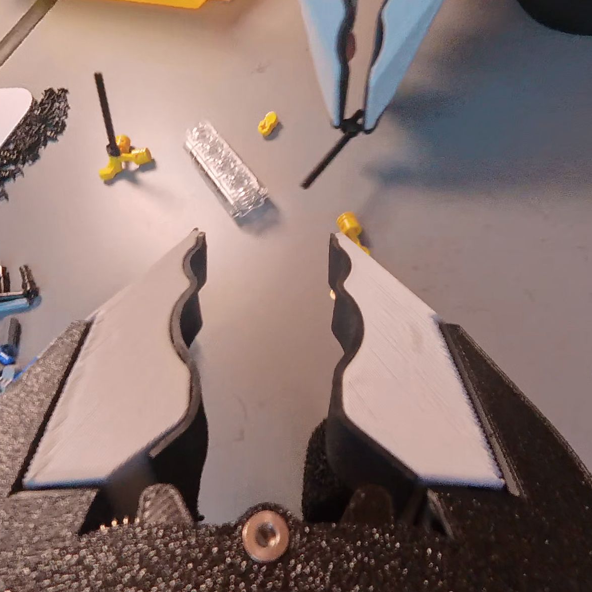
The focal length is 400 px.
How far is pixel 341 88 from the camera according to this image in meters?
0.20

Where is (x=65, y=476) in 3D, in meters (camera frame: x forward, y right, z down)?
(0.062, -0.036, 0.028)

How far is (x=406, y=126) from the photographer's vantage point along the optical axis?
23.2 centimetres

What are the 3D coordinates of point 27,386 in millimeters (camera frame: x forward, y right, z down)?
(76, -52, 17)

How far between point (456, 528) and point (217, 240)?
0.18 meters

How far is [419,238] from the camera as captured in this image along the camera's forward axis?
19.8 centimetres

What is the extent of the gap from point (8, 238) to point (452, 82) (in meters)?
0.29

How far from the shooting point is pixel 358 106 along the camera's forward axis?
0.807 ft

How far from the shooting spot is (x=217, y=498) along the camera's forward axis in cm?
15.9

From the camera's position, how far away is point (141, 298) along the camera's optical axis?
0.10 m

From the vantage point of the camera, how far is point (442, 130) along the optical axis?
0.741ft

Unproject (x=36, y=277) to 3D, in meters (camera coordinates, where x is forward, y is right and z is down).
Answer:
(0.227, -0.151, -0.011)

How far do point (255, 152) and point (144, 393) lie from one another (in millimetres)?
199

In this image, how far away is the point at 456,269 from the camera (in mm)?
187

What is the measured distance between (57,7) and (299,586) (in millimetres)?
533

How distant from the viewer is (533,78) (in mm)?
232
